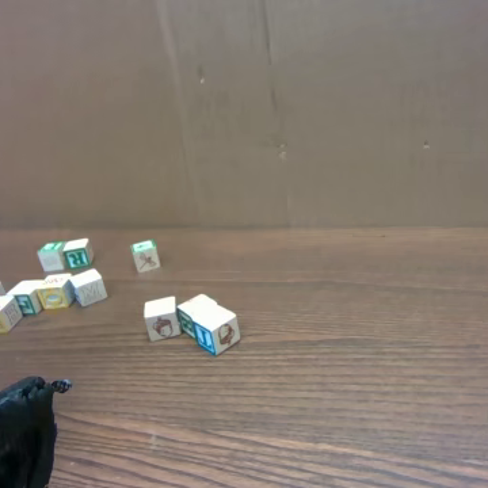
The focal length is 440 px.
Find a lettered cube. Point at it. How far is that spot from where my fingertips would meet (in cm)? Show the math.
Where the fingertips would meet: at (282, 404), depth ≈ 9.5 cm
Lettered cube: at (159, 311), depth ≈ 43.1 cm
Ahead = object depth - fingertip depth = 43.1 - 9.5 = 33.6 cm
Right of the fingertips ≈ -12.1 cm
Down from the fingertips ≈ 3.2 cm
Distance = √(ahead² + right² + down²) = √(33.6² + (-12.1)² + 3.2²) = 35.9 cm
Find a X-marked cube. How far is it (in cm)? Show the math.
Position in the image: (57, 286)
Edges: (38, 293), (72, 289)
Size in the image = √((72 - 38)² + (293 - 289)²) = 34 px
Physical size ≈ 3.8 cm
Depth = focal length × physical size / size in the image = 440 × 3.8 / 34 = 49.2 cm
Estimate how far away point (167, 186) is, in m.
0.69
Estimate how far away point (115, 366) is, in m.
0.41
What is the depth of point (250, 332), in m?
0.43
